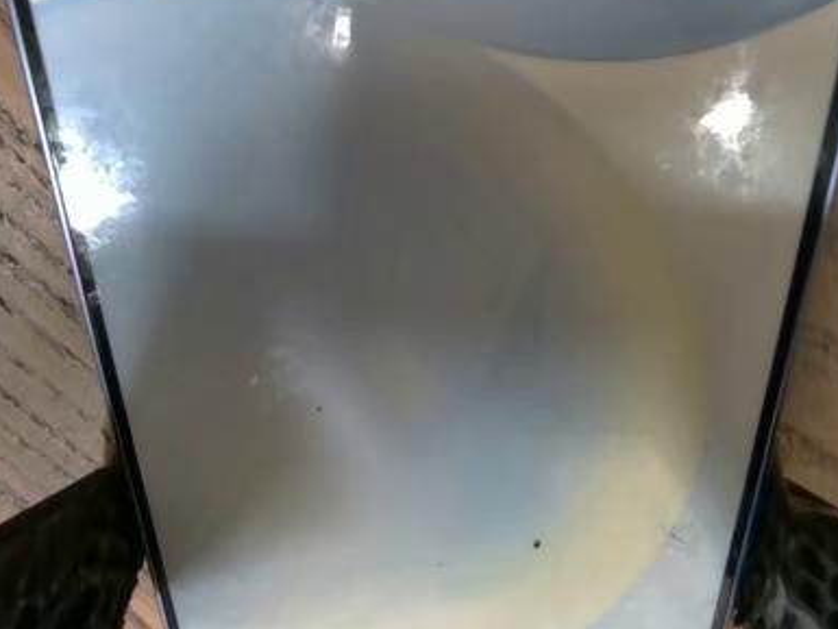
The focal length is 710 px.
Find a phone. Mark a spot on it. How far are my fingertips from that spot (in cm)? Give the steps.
Where the fingertips would meet: pixel (441, 508), depth ≈ 9.5 cm
Phone: pixel (442, 96), depth ≈ 6.3 cm
Forward = object depth − fingertip depth = 6.3 − 9.5 = -3.2 cm
Right of the fingertips ≈ 0.1 cm
Down from the fingertips ≈ -4.8 cm
Total distance = √(forward² + right² + down²) = √((-3.2)² + 0.1² + (-4.8)²) = 5.8 cm
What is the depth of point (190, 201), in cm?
6.7
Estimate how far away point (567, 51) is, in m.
0.06
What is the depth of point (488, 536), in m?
0.08
